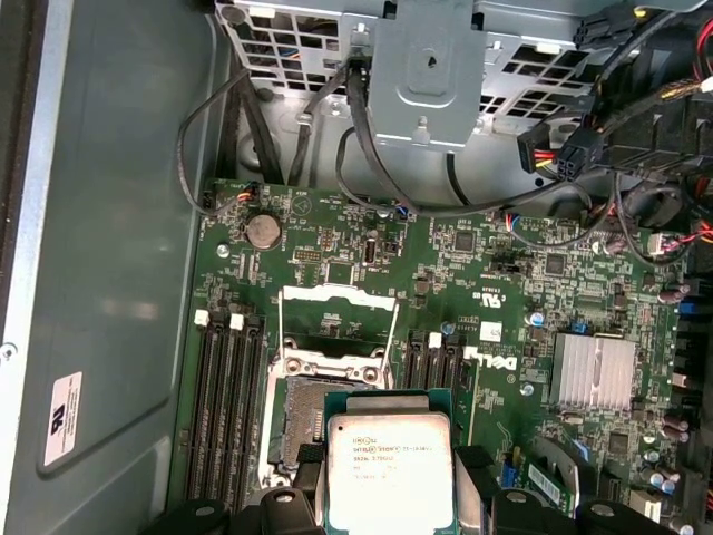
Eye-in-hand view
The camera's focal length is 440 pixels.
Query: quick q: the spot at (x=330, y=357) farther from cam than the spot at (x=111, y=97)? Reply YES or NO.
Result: YES
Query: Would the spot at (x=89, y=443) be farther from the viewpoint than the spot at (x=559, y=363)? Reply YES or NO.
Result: NO
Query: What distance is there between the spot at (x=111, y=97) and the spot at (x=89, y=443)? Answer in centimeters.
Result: about 13.7 centimeters
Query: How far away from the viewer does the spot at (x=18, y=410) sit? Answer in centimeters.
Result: about 12.1 centimeters
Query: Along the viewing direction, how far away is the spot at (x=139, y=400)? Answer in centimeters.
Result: about 21.9 centimeters
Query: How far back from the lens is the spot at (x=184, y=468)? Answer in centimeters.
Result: about 26.4 centimeters
